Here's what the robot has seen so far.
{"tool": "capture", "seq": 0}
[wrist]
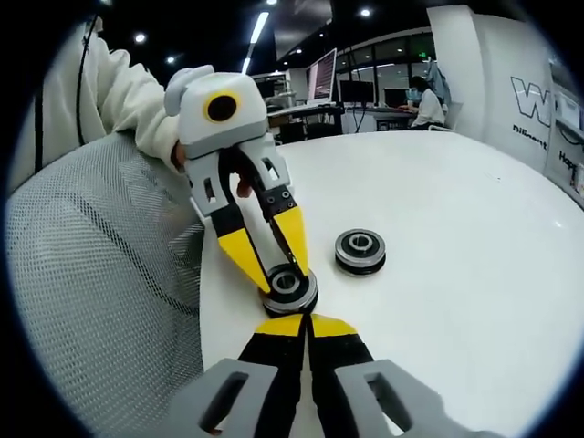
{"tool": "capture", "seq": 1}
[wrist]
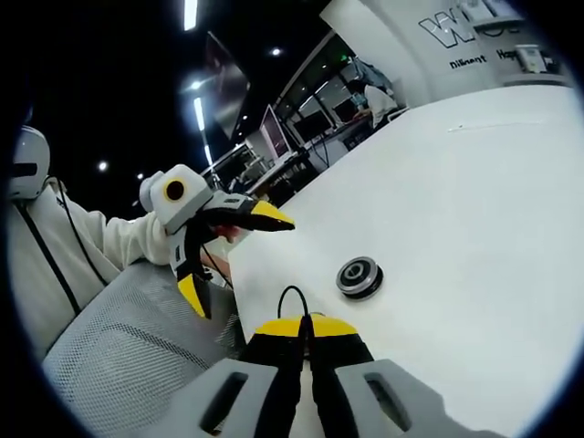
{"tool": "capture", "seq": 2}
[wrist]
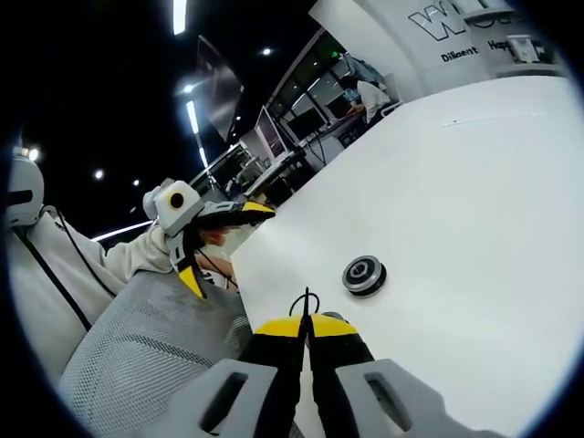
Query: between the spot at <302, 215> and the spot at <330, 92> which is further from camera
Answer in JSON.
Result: {"answer": "spot at <330, 92>"}
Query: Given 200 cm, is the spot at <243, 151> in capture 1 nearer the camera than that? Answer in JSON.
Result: {"answer": false}
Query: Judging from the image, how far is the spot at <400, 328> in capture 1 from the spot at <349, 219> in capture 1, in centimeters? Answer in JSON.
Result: {"answer_cm": 20.5}
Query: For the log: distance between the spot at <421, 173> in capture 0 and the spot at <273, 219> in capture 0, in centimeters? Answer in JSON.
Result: {"answer_cm": 30.5}
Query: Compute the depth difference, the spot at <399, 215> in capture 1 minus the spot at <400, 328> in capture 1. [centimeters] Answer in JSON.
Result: {"answer_cm": 11.2}
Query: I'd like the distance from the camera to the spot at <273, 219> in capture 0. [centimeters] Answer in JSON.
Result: {"answer_cm": 13.4}
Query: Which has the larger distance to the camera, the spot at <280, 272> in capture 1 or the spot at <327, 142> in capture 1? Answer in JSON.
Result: {"answer": "spot at <327, 142> in capture 1"}
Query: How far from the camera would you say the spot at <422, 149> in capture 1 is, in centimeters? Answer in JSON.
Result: {"answer_cm": 33.8}
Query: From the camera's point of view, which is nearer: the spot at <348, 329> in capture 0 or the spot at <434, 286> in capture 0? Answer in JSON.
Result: {"answer": "spot at <348, 329> in capture 0"}
